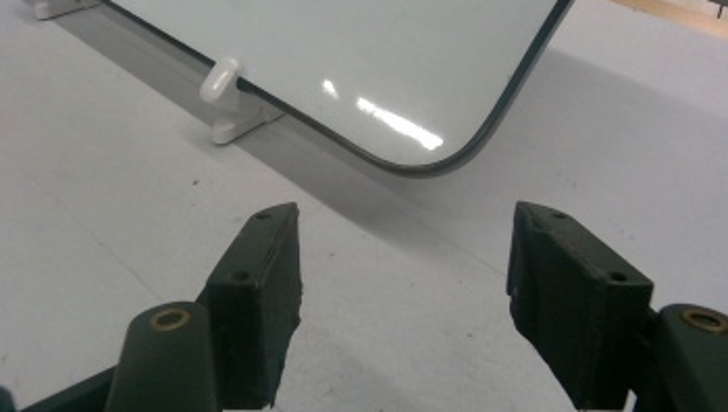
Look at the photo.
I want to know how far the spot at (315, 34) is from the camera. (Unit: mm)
189
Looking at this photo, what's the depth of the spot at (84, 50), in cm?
26.1
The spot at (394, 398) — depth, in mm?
145
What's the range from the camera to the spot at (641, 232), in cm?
20.1
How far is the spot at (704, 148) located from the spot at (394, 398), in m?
0.224
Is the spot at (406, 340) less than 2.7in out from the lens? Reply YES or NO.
NO
